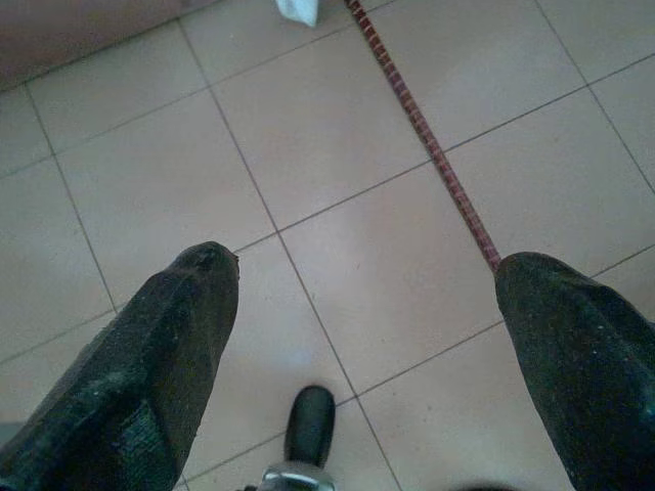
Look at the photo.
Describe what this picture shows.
Two dark gripper fingers are held above a pale tiled floor with a narrow reddish patterned strip running across it, and a dark rounded object is visible at the bottom.

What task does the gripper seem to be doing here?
Unclear, possibly reaching toward the floor

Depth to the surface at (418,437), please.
0.64 meters or so.

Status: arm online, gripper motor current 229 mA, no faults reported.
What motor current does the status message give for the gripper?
229 mA

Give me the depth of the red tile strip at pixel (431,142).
0.72 meters or so.

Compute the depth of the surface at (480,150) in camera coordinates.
That's 0.72 meters.

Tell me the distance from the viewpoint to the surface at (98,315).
0.67 meters or so.

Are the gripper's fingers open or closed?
The gripper's fingers are open.

